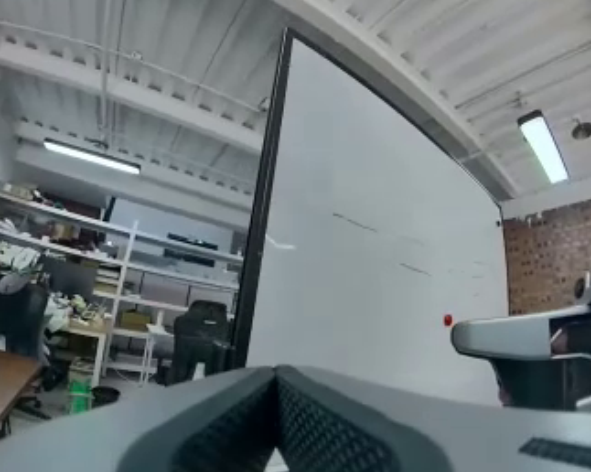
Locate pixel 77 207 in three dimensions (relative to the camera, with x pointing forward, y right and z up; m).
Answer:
(5.160, -4.876, 0.604)

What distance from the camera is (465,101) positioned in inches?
94.95

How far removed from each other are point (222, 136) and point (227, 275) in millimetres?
3533

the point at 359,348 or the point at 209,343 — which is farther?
the point at 209,343

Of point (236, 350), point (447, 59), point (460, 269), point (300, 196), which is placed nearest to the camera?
point (236, 350)

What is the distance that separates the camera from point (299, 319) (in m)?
0.434

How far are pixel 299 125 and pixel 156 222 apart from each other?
17.674ft

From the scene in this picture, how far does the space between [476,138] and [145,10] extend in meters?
3.497

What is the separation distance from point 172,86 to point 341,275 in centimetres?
299.3

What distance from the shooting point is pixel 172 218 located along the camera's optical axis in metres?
5.342

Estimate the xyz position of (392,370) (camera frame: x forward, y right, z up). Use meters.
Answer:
(0.549, 0.208, -0.287)

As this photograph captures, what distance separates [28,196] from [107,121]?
1621 mm

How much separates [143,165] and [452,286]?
4811mm

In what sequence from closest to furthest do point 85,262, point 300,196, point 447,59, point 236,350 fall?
1. point 236,350
2. point 300,196
3. point 447,59
4. point 85,262

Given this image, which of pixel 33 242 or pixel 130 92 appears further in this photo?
pixel 33 242

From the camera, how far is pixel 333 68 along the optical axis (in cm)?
62.4

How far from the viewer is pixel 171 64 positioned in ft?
7.374

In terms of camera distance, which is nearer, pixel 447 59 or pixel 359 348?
pixel 359 348

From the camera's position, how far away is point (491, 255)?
1.095 meters

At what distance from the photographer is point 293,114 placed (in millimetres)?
507

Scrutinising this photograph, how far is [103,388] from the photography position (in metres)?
2.203

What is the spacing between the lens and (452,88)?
2.280 meters

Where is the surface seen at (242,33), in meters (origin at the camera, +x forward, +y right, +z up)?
(1.921, -0.415, 1.658)
